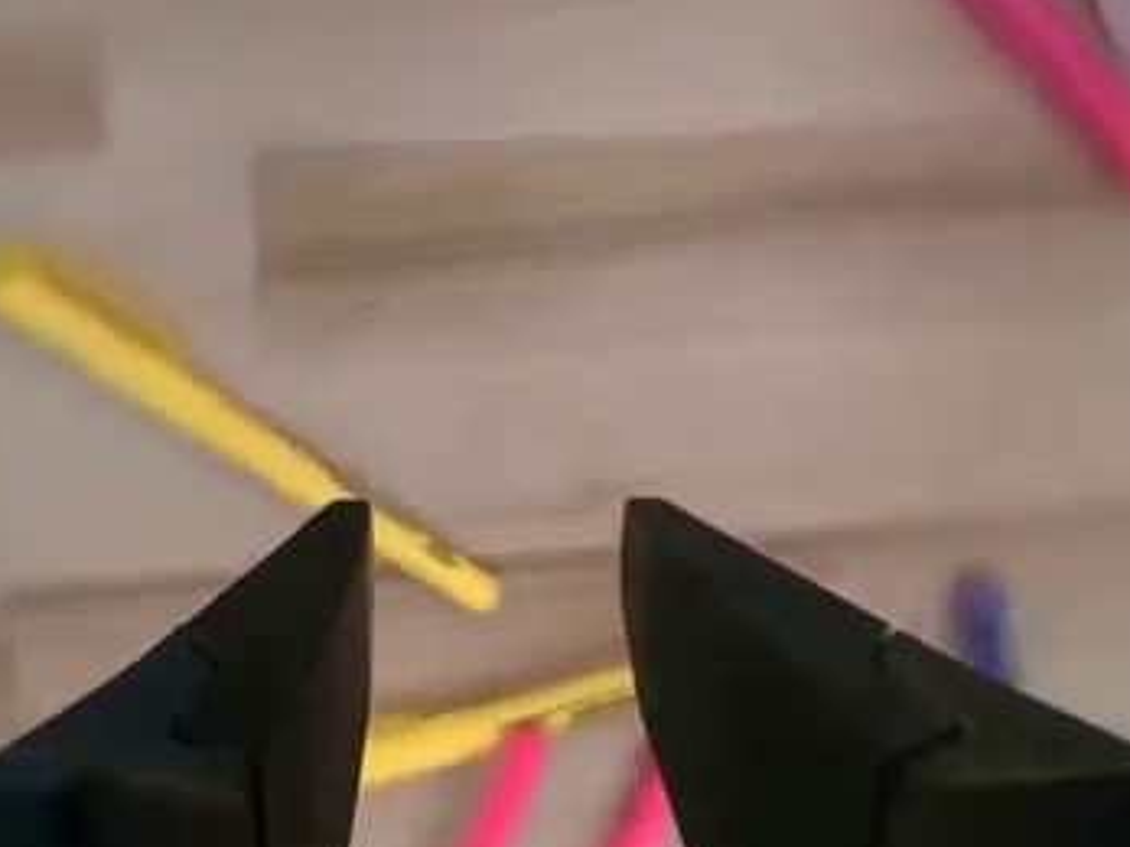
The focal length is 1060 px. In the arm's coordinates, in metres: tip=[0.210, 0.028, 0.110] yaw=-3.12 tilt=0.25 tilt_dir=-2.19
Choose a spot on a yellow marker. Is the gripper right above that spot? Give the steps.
Yellow marker: at (213, 421)
Where the gripper would land: (373, 372)
Offset right in the image ≈ -0.034 m
Offset up in the image ≈ -0.008 m
Image right, in the arm's axes = (cos(yaw), sin(yaw)) = (cos(-3.12), sin(-3.12)) = (-1.000, -0.022)
Image up, in the arm's axes = (-sin(yaw), cos(yaw)) = (0.022, -1.000)
Move = offset right × image right + offset up × image up = -0.034 × (-1.000, -0.022) + (-0.008) × (0.022, -1.000) = (0.034, 0.009) m
Target = tip + move = (0.210, 0.028) + (0.034, 0.009) = (0.244, 0.037) m
Distance to move = √(0.034² + 0.009²) = 0.035 m
Lined up (within 0.02 m)? 0.035 ≥ 0.02, so no
